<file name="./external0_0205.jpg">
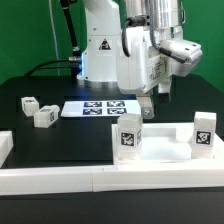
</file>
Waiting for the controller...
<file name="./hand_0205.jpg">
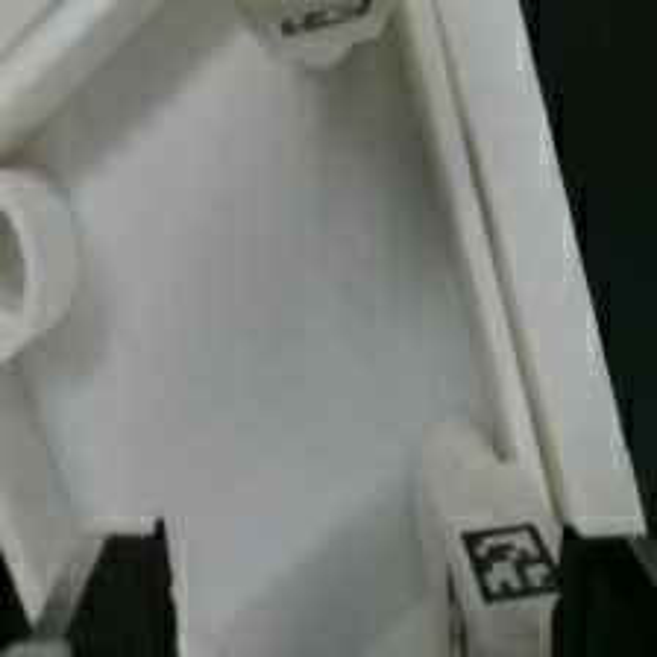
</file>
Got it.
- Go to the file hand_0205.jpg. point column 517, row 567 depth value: 11.5 centimetres
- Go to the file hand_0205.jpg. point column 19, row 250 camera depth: 16.3 centimetres
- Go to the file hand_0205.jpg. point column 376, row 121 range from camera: 16.0 centimetres
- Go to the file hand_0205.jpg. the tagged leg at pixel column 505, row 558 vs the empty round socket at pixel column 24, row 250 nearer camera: The tagged leg
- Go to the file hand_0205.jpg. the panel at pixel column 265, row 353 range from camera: 17.0 centimetres
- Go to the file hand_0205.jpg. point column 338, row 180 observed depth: 16.2 centimetres
